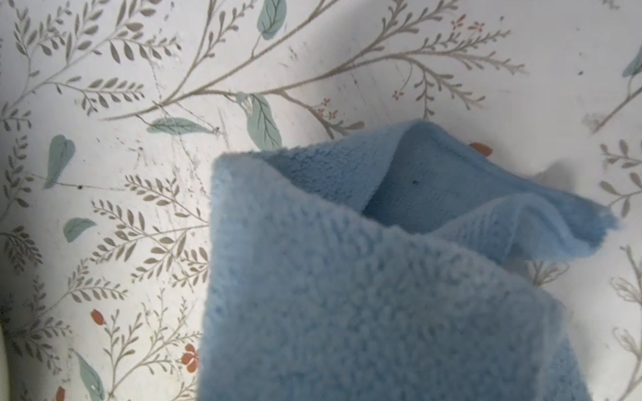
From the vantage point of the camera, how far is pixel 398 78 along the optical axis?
0.539 feet

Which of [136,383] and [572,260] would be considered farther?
[136,383]

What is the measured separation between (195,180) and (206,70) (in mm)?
52

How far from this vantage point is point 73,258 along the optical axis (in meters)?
0.227

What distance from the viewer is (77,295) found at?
225 mm

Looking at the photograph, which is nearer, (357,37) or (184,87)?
(357,37)

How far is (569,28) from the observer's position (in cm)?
14.0

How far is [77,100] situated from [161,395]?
0.158m

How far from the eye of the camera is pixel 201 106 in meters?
0.200

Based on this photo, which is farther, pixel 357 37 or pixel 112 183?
pixel 112 183

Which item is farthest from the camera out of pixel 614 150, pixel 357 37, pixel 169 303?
pixel 169 303

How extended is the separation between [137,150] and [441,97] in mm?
159

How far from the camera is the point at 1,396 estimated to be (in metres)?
0.223

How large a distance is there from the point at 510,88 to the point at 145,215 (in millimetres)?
187

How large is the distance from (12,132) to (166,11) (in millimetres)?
122

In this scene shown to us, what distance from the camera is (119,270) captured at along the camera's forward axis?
0.706ft

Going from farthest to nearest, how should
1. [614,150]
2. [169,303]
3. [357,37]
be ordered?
[169,303] > [357,37] > [614,150]

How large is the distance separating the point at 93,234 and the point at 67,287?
0.034 m

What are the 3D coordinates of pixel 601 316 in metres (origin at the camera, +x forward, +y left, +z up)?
(0.131, -0.107, -0.041)

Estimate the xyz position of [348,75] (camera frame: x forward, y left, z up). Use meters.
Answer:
(0.173, -0.013, 0.052)

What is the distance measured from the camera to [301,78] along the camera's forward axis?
18.1 cm

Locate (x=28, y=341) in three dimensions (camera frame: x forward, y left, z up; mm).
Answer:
(237, 169, -78)

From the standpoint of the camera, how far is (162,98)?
0.210 m
